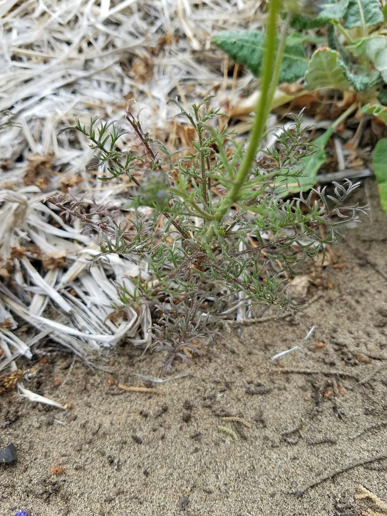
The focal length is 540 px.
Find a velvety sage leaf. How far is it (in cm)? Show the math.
Pixel: (256, 50)
Endpoints: (213, 36), (305, 68)
Span in pixels = √((305 − 213)² + (68 − 36)²) = 97 px
True span ≈ 7.0 cm
Distance from the camera = focal length × true span / span in pixels = 540 × 7.0 / 97 = 39.0 cm
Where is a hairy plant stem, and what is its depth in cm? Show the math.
Pixel: (154, 157)
Endpoints: (128, 109), (186, 239)
Span in pixels = √((186 − 128)² + (239 − 109)²) = 142 px
True span ≈ 7.4 cm
Distance from the camera = focal length × true span / span in pixels = 540 × 7.4 / 142 = 28.1 cm
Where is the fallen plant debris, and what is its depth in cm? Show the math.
Pixel: (139, 389)
Endpoints: (117, 386), (162, 392)
Span in pixels = √((162 − 117)² + (392 − 386)²) = 45 px
True span ≈ 2.6 cm
Distance from the camera = focal length × true span / span in pixels = 540 × 2.6 / 45 = 31.2 cm
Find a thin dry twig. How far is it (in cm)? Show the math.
Pixel: (318, 372)
Endpoints: (276, 370), (358, 377)
Span in pixels = √((358 − 276)² + (377 − 370)²) = 82 px
True span ≈ 4.6 cm
Distance from the camera = focal length × true span / span in pixels = 540 × 4.6 / 82 = 30.3 cm
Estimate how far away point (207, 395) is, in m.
0.300
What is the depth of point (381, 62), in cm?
37.0
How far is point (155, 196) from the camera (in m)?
0.213
